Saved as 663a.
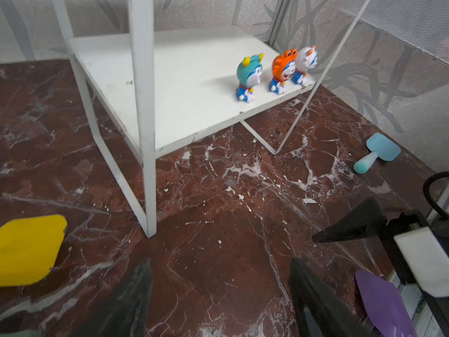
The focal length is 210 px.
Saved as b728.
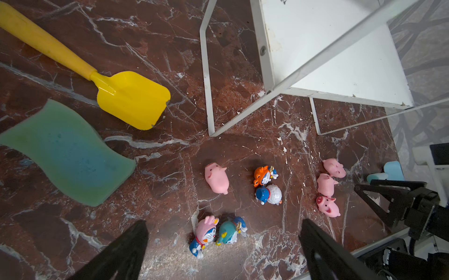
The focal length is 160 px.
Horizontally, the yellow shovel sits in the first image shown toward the left.
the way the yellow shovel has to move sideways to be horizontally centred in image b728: right.
